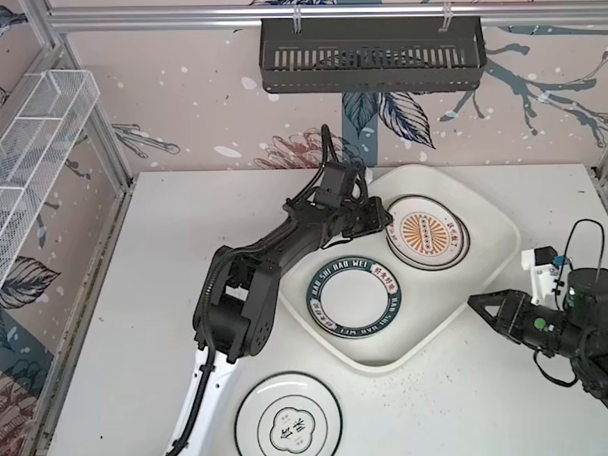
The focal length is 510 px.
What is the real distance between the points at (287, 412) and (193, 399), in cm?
25.4
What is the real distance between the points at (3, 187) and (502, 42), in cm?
93.9
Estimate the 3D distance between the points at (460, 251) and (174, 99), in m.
0.706
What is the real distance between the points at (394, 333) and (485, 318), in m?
0.247
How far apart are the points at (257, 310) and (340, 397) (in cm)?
33.0
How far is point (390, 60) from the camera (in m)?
1.070
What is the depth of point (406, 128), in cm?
119.0
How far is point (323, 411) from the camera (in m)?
0.867
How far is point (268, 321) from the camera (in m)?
0.680
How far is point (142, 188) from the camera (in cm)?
123.4
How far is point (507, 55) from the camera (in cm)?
103.4
